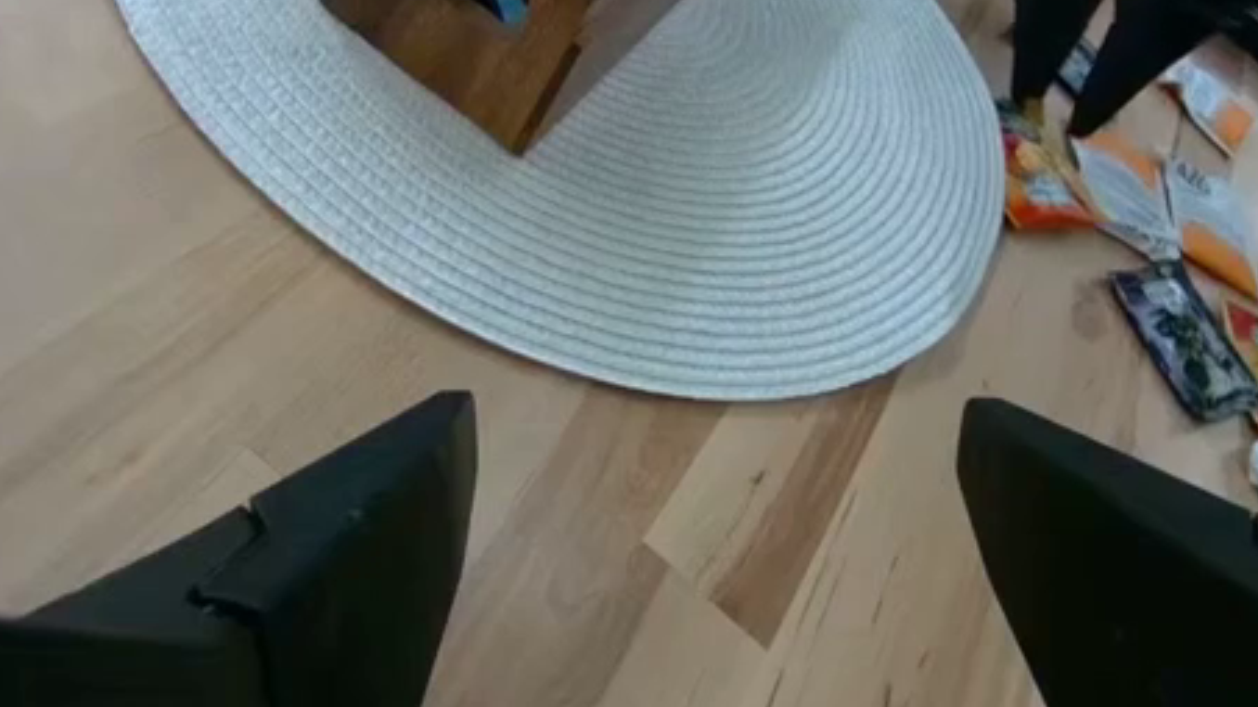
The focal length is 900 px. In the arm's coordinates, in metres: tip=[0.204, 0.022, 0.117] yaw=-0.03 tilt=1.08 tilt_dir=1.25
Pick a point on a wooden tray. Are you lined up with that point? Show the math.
Wooden tray: pixel (510, 70)
Going straight down, the gripper lands at: (438, 681)
Gap right in the picture ≈ -0.014 m (measured in the arm's xy plane; from this camera angle, the point appears right of the landing spot)
Gap up in the picture ≈ 0.161 m
Picture right, in the arm's axes = (cos(yaw), sin(yaw)) = (cos(-0.03), sin(-0.03)) = (1.000, -0.030)
Picture up, in the arm's axes = (-sin(yaw), cos(yaw)) = (0.030, 1.000)
Move = gap right × picture right + gap up × picture up = -0.014 × (1.000, -0.030) + 0.161 × (0.030, 1.000) = (-0.009, 0.161) m
Goal = tip + move = (0.204, 0.022) + (-0.009, 0.161) = (0.195, 0.183) m
Distance to move = √((-0.009)² + 0.161²) = 0.161 m
Lined up (within 0.02 m)? 0.161 ≥ 0.02, so no
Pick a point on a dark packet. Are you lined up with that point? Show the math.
Dark packet: pixel (1170, 318)
Going straight down, the gripper lands at: (438, 681)
Gap right in the picture ≈ 0.306 m
Gap up in the picture ≈ 0.187 m
Picture right, in the arm's axes = (cos(yaw), sin(yaw)) = (cos(-0.03), sin(-0.03)) = (1.000, -0.030)
Picture up, in the arm's axes = (-sin(yaw), cos(yaw)) = (0.030, 1.000)
Move = gap right × picture right + gap up × picture up = 0.306 × (1.000, -0.030) + 0.187 × (0.030, 1.000) = (0.312, 0.178) m
Goal = tip + move = (0.204, 0.022) + (0.312, 0.178) = (0.516, 0.200) m
Distance to move = √(0.312² + 0.178²) = 0.359 m
Lined up (within 0.02 m)? 0.359 ≥ 0.02, so no
